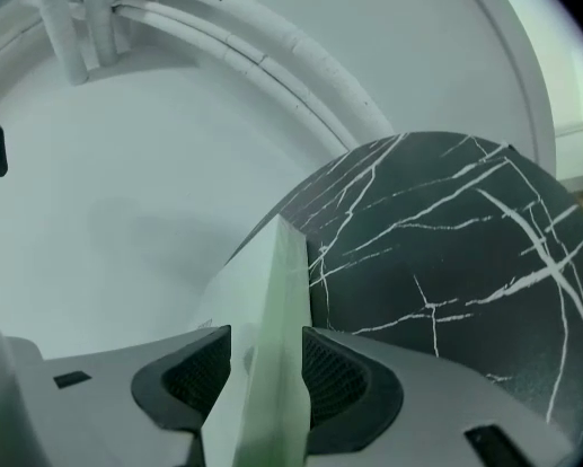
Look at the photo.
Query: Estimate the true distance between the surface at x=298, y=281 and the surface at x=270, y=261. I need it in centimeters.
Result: 3.7 centimetres.
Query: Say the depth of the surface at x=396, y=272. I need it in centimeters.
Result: 12.3 centimetres.
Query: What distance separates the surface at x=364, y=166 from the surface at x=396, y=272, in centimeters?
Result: 20.7 centimetres.
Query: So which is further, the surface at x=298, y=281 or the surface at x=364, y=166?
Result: The surface at x=364, y=166.
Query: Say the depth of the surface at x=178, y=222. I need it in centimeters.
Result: 56.5 centimetres.
